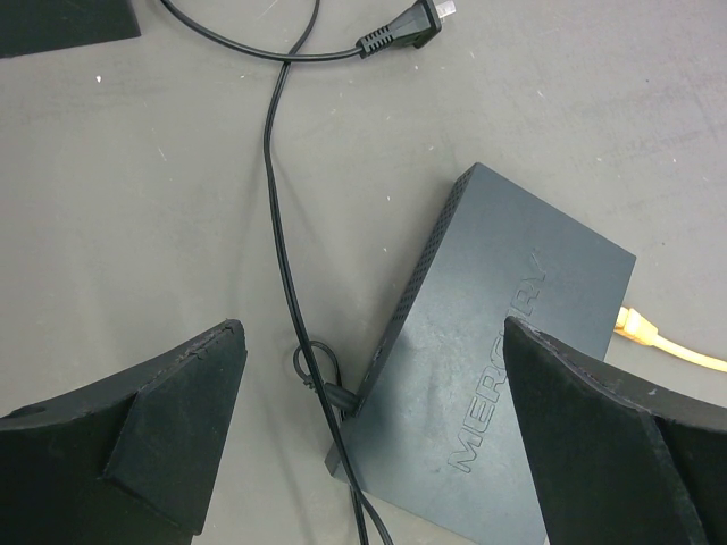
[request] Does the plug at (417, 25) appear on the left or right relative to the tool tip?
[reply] Right.
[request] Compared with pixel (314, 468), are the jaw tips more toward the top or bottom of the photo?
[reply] Top.
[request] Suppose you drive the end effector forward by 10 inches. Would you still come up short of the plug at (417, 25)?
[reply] No.
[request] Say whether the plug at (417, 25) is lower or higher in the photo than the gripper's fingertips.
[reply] Higher.
